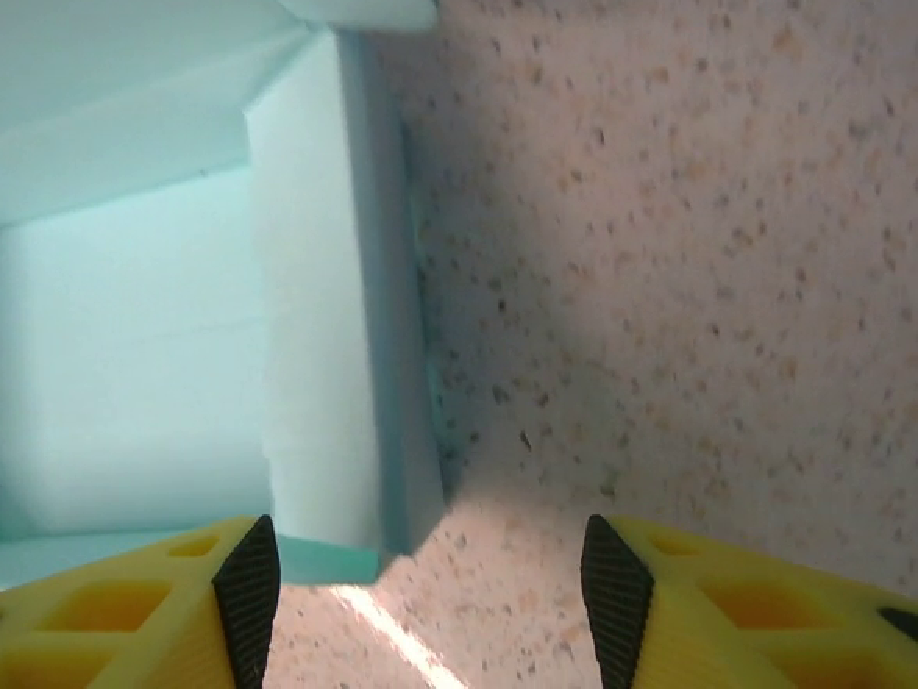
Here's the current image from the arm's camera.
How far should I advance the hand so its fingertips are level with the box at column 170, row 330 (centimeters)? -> 8.5 cm.
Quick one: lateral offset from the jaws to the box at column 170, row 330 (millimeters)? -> Left by 73 mm.
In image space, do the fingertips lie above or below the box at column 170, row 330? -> Below.
